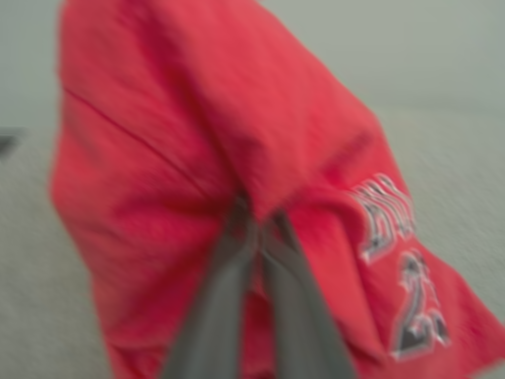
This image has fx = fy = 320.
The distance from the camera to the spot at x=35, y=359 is 12.2 cm.
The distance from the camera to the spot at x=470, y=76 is 67.2 cm.
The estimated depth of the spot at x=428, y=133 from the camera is 28.0 cm.
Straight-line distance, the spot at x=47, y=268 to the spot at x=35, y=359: 3.8 cm.
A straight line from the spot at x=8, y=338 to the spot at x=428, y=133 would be 31.6 cm long.
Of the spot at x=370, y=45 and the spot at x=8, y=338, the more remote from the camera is the spot at x=370, y=45.
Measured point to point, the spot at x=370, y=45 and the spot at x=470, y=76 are 29.2 cm apart.
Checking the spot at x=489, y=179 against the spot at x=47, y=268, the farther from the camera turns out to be the spot at x=489, y=179.
